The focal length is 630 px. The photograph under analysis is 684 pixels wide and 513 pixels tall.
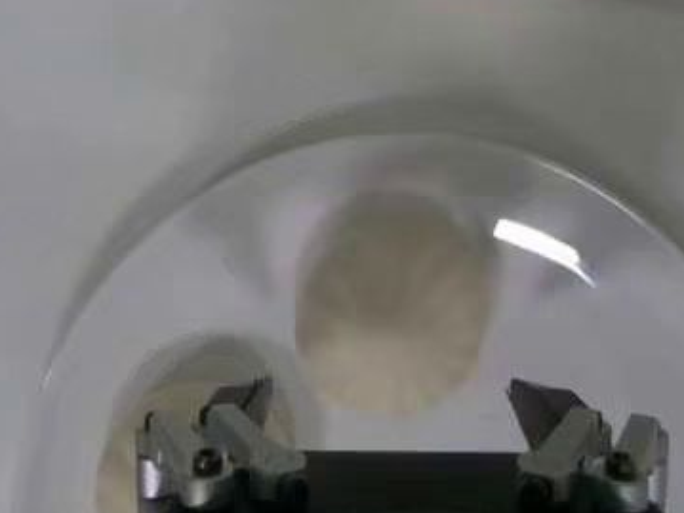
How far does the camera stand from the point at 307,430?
0.900 ft

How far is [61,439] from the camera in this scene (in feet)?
0.847

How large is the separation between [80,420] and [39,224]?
8.6 centimetres

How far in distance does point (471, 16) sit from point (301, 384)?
176mm

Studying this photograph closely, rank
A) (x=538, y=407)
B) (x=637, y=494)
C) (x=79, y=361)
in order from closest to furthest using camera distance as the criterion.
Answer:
(x=637, y=494) → (x=538, y=407) → (x=79, y=361)

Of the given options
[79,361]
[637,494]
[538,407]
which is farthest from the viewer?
[79,361]

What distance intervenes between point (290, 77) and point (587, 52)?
5.17 inches

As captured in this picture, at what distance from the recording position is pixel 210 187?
0.248m

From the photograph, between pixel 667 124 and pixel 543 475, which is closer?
pixel 543 475

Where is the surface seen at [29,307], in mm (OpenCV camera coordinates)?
(-136, 22, 276)

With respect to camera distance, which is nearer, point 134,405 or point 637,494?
point 637,494

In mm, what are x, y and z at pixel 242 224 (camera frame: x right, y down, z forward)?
(-40, -13, 254)

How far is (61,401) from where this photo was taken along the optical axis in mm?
256

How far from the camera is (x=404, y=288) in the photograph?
0.268 m

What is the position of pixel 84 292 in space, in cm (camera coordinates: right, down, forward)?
(-11.2, 1.6, 27.6)

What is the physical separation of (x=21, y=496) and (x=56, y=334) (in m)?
0.073

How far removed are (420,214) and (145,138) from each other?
12.3cm

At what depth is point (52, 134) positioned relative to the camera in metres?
0.273

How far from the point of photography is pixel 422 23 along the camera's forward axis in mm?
269

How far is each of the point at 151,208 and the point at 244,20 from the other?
91 mm

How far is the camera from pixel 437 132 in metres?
0.271

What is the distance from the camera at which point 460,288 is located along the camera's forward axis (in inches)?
10.56

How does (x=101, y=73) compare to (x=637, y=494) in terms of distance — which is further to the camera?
(x=101, y=73)
